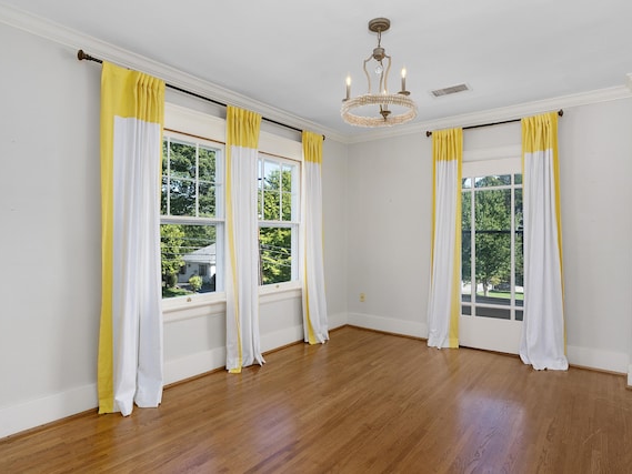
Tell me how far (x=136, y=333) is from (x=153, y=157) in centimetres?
147

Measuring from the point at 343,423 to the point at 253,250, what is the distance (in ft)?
6.53

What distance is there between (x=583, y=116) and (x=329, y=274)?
3.62 meters

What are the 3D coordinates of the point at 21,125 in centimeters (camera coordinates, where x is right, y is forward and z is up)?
(-204, 271, 77)

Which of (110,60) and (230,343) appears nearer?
(110,60)

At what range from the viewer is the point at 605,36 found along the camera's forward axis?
2767mm

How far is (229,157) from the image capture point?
392 cm

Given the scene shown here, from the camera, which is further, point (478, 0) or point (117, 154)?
point (117, 154)

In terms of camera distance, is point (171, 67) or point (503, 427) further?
point (171, 67)

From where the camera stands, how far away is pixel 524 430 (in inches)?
104

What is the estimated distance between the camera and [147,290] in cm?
320

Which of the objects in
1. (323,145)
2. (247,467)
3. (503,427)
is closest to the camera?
(247,467)

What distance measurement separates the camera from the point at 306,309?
15.9ft

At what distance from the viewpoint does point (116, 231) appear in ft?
10.1

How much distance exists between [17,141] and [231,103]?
77.7 inches

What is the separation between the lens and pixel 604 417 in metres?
2.81

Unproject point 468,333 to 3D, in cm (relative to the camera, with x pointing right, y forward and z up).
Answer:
(190, 463, -121)

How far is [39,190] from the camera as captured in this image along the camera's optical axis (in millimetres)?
2784

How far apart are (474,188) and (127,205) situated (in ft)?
12.6

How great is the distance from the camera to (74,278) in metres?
2.95

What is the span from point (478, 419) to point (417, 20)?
9.68 ft

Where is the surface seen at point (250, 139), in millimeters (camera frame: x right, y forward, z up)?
(-702, 4107, 1054)

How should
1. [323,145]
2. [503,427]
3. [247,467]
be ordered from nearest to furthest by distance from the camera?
[247,467] → [503,427] → [323,145]
